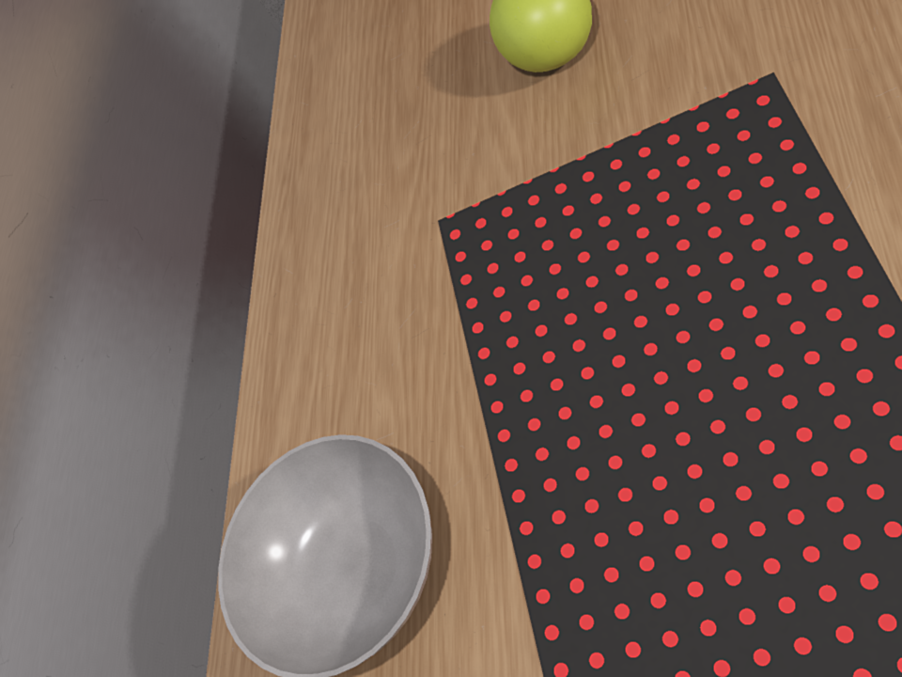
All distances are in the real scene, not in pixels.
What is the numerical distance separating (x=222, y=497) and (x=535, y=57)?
1.624ft

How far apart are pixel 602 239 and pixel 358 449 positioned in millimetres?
218

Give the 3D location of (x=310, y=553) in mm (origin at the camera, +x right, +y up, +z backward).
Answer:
(-93, -142, -600)

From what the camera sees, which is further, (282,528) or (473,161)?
(473,161)

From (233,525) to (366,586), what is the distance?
0.095 m

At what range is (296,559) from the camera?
1.964 feet

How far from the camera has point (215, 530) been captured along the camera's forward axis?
844 mm

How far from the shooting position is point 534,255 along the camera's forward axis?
63.7cm

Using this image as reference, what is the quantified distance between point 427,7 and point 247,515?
475 millimetres

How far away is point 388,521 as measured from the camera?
58.6 centimetres

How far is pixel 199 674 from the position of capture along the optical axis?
0.785 m

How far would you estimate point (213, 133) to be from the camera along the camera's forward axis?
0.972 meters

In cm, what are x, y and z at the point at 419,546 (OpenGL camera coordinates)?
(-1.9, -12.8, -55.7)

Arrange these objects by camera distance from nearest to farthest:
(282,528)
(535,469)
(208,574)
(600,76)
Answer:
(535,469)
(282,528)
(600,76)
(208,574)

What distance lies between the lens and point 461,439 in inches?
23.47

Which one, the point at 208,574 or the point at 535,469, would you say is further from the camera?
the point at 208,574

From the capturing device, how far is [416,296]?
2.179ft

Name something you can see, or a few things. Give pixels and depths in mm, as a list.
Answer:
- bowl [325, 557]: 594 mm
